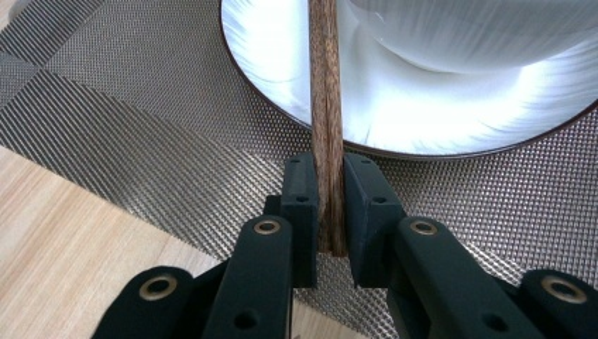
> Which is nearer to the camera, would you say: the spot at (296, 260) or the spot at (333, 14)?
the spot at (296, 260)
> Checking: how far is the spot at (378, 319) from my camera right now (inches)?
approximately 5 inches
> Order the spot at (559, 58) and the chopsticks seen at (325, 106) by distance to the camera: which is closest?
the chopsticks seen at (325, 106)
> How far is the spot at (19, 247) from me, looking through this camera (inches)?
approximately 6 inches
